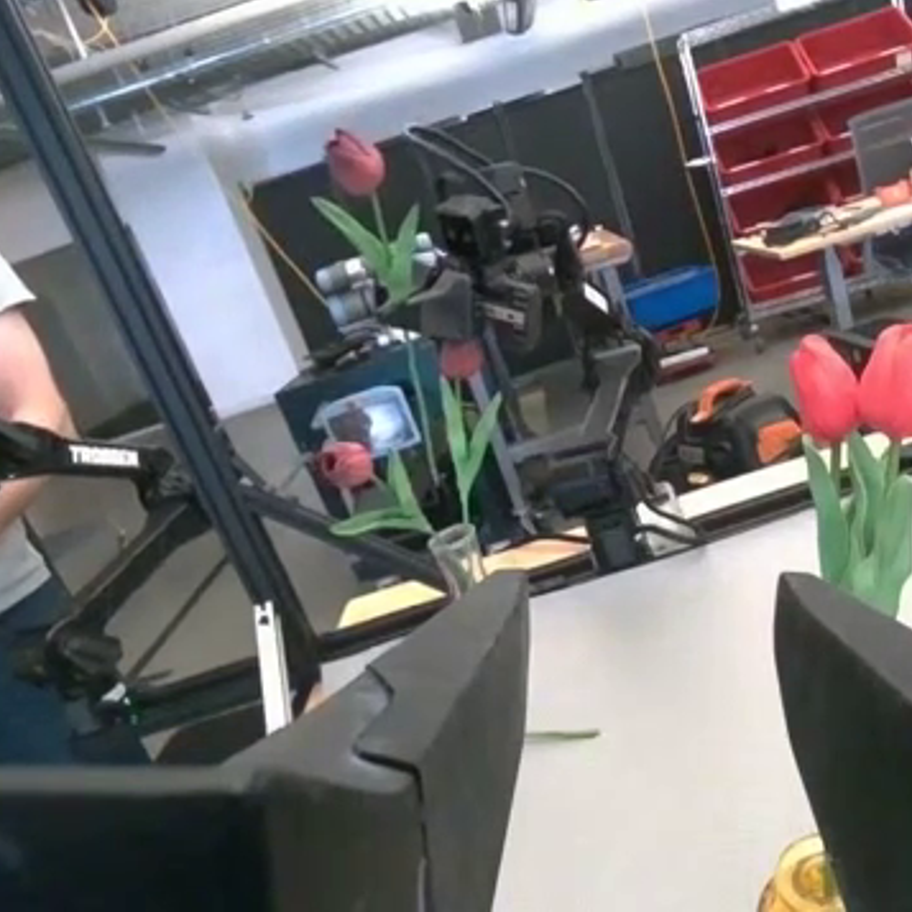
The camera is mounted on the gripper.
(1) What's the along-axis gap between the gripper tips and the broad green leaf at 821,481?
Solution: Roughly 24.0 cm
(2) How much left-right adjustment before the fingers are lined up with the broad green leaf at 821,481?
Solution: 9.5 cm right
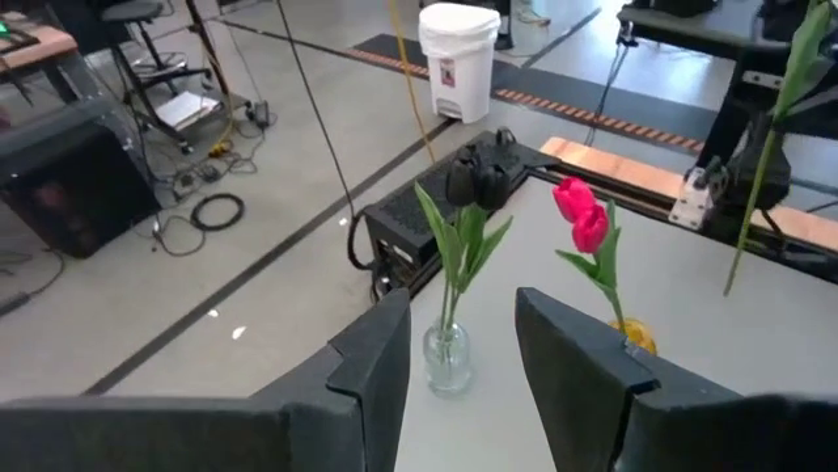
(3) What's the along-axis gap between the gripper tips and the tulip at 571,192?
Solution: Roughly 28.3 cm
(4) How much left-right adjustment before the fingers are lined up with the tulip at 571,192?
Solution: 12.5 cm right
